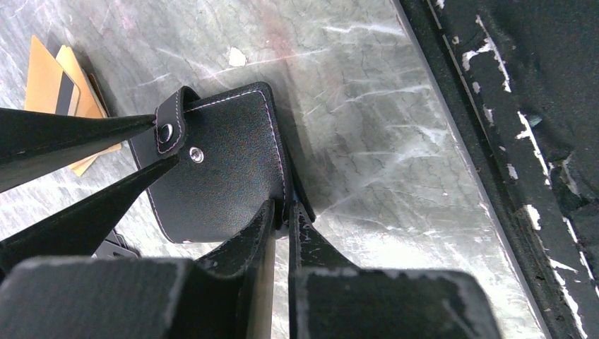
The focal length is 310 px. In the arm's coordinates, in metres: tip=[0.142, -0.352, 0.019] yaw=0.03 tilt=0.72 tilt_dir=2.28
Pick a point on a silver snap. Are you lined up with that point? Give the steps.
Silver snap: pixel (196, 155)
Going straight down, the gripper lands at: (296, 199)
Gap right in the image ≈ -0.050 m
Gap up in the image ≈ 0.021 m
Image right, in the arm's axes = (cos(yaw), sin(yaw)) = (cos(0.03), sin(0.03)) = (1.000, 0.030)
Image up, in the arm's axes = (-sin(yaw), cos(yaw)) = (-0.030, 1.000)
Move = gap right × image right + gap up × image up = -0.050 × (1.000, 0.030) + 0.021 × (-0.030, 1.000) = (-0.051, 0.019) m
Target = tip + move = (0.142, -0.352) + (-0.051, 0.019) = (0.091, -0.333) m
Length of the move = √((-0.051)² + 0.019²) = 0.054 m
Lined up (within 0.02 m)? 0.054 ≥ 0.02, so no
